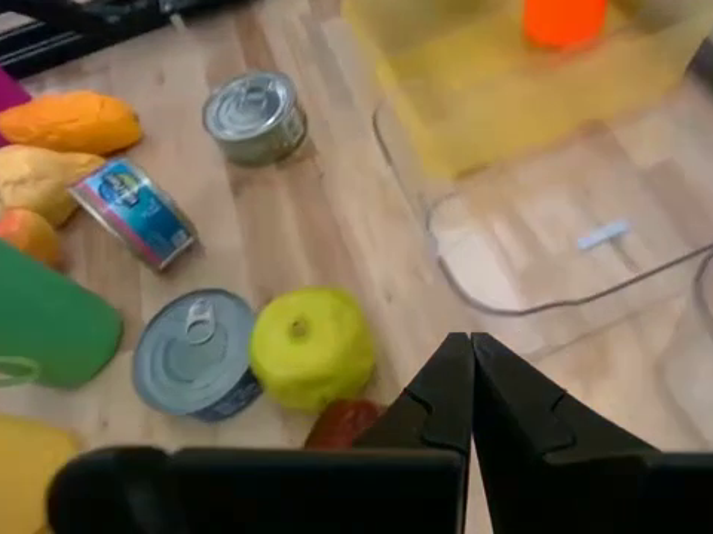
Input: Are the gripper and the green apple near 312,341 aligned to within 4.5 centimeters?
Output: no
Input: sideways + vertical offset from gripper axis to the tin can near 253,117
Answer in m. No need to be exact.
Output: The sideways and vertical offset from the gripper's axis to the tin can near 253,117 is 0.16 meters to the left and 0.03 meters up.
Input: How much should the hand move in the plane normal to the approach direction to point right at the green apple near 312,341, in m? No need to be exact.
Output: Move 0.07 meters to the left and 0.08 meters down.
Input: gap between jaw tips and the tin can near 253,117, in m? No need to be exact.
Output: About 0.37 meters straight-line.
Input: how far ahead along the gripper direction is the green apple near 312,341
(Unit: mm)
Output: Roughly 143 millimeters.
